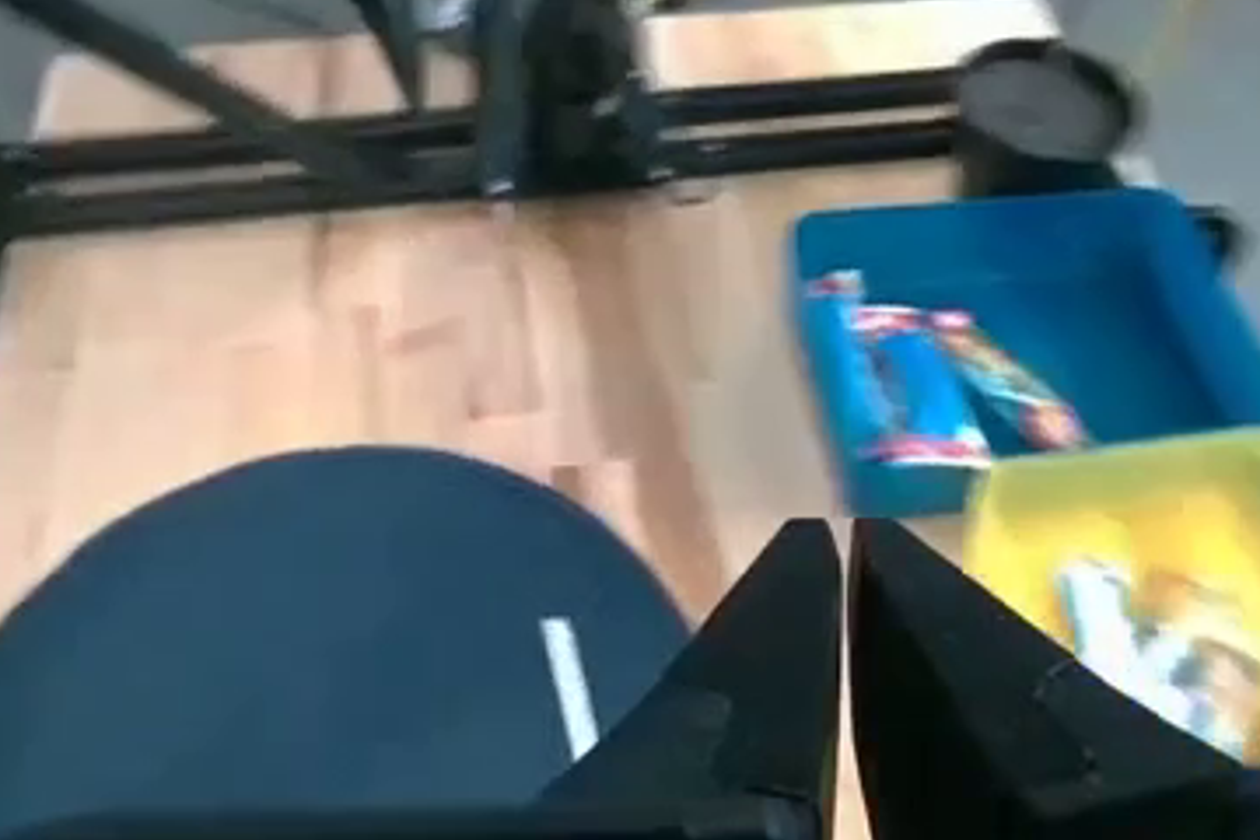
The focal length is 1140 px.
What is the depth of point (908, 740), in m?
0.077
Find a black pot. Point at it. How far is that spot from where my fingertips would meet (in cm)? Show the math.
Where the fingertips would meet: at (838, 561), depth ≈ 10.9 cm
Black pot: at (1048, 103), depth ≈ 72.0 cm
Forward = object depth − fingertip depth = 72.0 − 10.9 = 61.1 cm
Right of the fingertips ≈ 19.3 cm
Down from the fingertips ≈ -18.6 cm
Distance = √(forward² + right² + down²) = √(61.1² + 19.3² + (-18.6)²) = 66.7 cm
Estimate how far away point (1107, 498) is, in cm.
62.2
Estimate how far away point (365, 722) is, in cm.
54.2
